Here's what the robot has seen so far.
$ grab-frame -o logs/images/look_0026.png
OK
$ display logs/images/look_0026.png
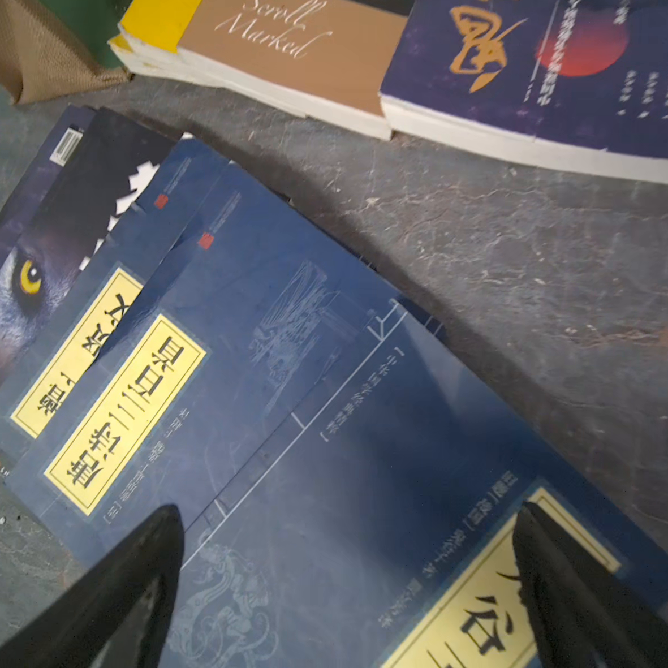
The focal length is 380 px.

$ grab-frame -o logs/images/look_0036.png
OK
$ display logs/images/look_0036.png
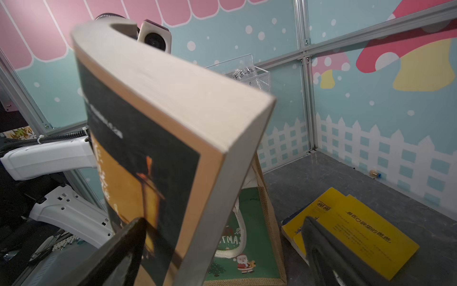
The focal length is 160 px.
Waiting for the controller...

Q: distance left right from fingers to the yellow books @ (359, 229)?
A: right: 30.8 cm
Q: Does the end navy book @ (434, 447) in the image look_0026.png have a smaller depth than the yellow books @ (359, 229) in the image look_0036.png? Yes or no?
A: yes
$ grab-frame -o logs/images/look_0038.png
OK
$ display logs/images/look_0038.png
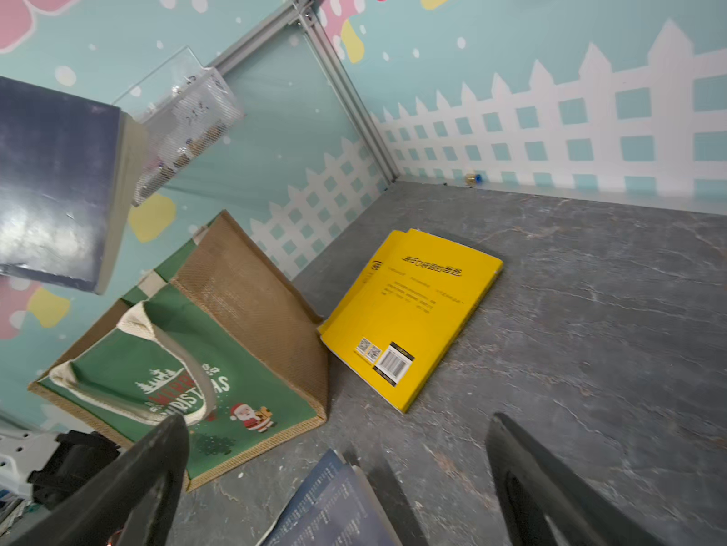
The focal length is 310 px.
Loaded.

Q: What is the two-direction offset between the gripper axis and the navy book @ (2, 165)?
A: left: 24.7 cm; up: 4.8 cm
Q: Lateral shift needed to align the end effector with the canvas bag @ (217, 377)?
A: left: 14.5 cm
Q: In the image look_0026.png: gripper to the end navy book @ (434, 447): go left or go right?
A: right
